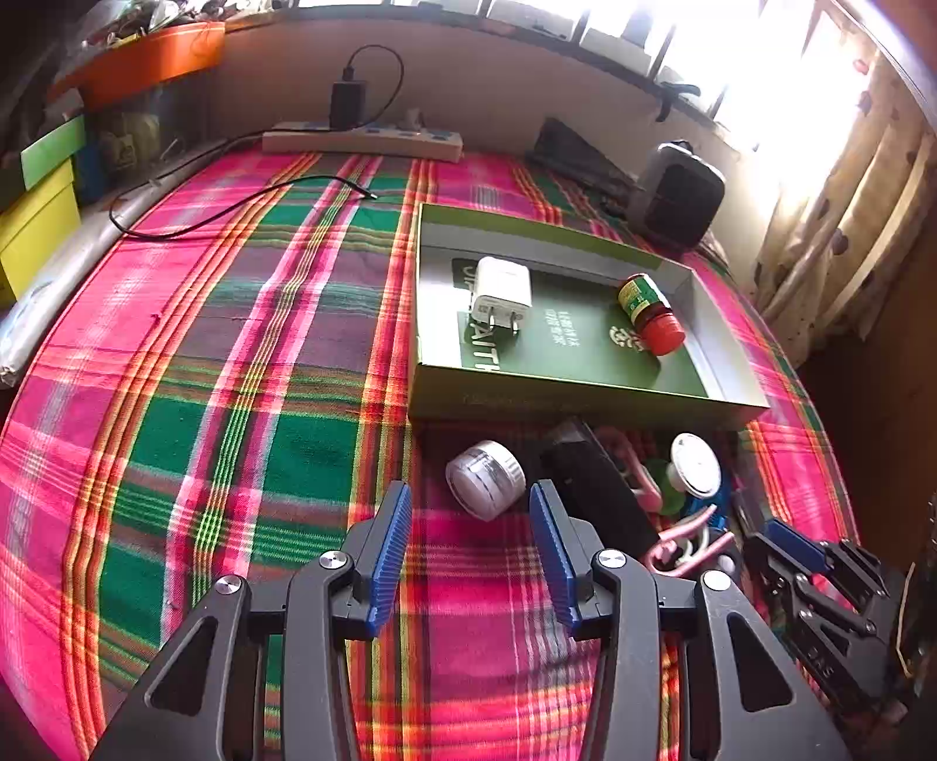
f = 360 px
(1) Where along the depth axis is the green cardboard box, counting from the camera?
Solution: 156 mm
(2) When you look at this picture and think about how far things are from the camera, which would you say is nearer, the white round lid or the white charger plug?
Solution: the white round lid
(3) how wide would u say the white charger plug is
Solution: 33 mm
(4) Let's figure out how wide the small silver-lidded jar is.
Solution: 27 mm
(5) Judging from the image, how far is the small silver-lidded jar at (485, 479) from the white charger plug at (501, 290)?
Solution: 113 mm
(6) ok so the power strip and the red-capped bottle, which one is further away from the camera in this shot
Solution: the power strip
